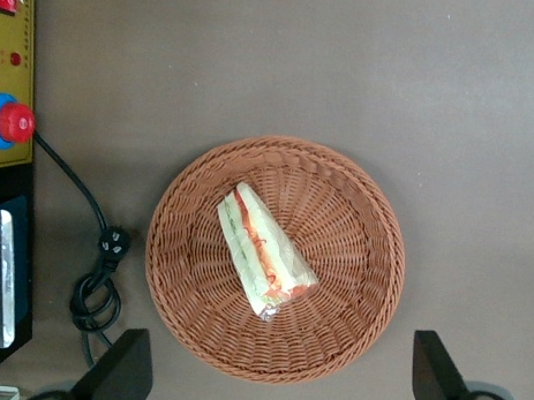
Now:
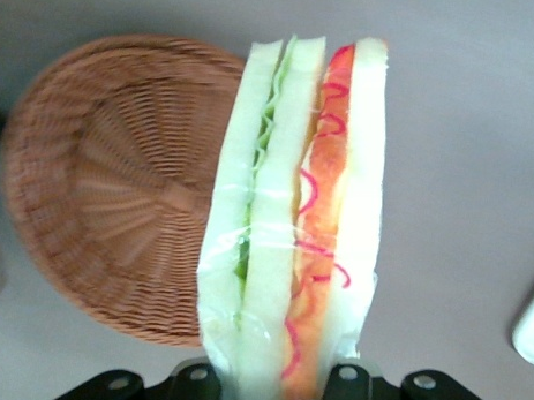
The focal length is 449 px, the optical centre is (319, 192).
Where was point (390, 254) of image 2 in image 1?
[449, 264]
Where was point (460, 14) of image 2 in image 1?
[452, 74]
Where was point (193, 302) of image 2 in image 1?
[301, 344]
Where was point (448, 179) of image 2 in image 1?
[477, 193]
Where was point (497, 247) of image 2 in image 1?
[531, 237]
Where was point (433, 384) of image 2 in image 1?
on the gripper
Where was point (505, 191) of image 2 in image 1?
[523, 192]
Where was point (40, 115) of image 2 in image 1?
[170, 217]
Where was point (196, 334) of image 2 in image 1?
[311, 368]
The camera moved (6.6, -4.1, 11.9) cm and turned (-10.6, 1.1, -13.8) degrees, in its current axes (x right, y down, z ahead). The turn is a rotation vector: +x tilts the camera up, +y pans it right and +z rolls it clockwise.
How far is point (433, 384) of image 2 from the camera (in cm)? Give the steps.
In image 1: it moves with the camera, so can't triangulate
Depth ≈ 10.8 cm
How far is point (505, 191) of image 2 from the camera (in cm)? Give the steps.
In image 1: (523, 192)
Lens distortion: small
Without the rotation = (523, 192) rotated by (10.6, -1.1, 13.8) degrees = (518, 157)
Parallax in y = 157 - 191 = -34 px
Pixels from centre = 157 - 192 = -35 px
Depth = (focal length * move down - pixels from centre * move ahead) / parallax = (449 * (-4.1) - (-35) * 11.9) / (-34) = (-1840.9 - (-416.5)) / (-34) = -1424.4 / (-34) = 41.9 cm
